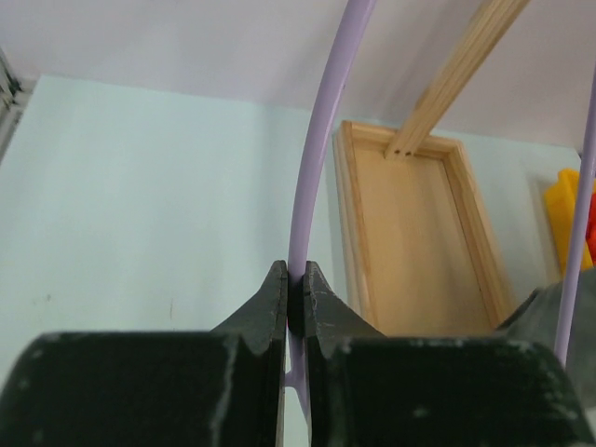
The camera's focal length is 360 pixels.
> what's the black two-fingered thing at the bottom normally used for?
it's a gripper, used for grabbing and holding things.
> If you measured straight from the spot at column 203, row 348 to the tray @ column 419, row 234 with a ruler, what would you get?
602mm
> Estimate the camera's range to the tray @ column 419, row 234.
601mm
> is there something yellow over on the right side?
yes, there's a yellow thing near the right edge.
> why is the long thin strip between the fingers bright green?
it's not green, it's light purple
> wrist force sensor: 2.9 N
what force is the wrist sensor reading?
it reads 2.9 N
